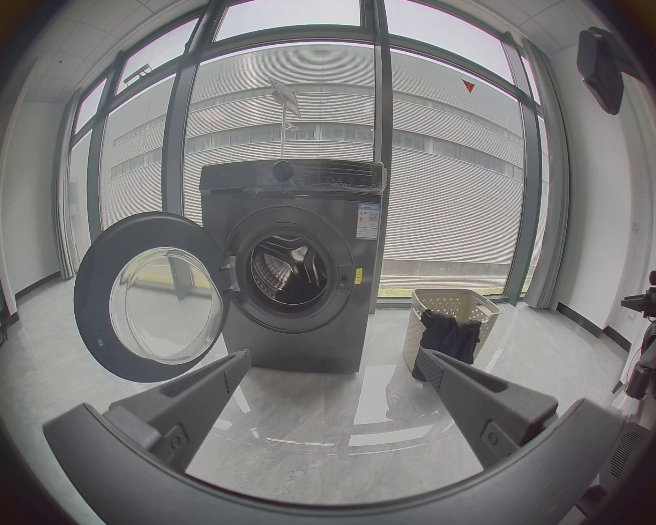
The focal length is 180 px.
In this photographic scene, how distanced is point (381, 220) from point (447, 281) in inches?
32.54

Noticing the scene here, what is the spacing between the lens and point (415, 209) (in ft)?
3.74

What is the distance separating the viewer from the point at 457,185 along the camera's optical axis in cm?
108.3

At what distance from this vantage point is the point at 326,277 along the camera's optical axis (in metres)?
0.63

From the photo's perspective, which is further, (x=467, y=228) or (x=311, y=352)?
(x=467, y=228)

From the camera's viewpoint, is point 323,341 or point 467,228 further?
point 467,228

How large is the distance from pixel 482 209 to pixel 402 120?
91.1 centimetres

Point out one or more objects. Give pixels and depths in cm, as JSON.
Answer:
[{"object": "black garment", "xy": [448, 334], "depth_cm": 54.6}, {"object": "grey washing machine", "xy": [344, 320], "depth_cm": 64.0}, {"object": "beige laundry basket", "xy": [476, 301], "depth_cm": 74.0}]

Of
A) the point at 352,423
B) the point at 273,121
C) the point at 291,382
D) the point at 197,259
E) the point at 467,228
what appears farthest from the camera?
the point at 467,228

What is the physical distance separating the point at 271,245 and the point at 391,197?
88.1 cm

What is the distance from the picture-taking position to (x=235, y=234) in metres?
0.55

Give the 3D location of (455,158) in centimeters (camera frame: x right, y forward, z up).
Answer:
(92.0, 102.4, 74.9)

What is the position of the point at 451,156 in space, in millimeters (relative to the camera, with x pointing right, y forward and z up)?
(880, 1020, 756)

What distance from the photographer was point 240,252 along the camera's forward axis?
574 millimetres

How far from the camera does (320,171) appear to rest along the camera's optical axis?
0.49 metres

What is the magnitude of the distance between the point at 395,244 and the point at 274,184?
967mm

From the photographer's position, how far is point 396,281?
1316 millimetres

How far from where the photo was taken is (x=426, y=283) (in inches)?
52.04
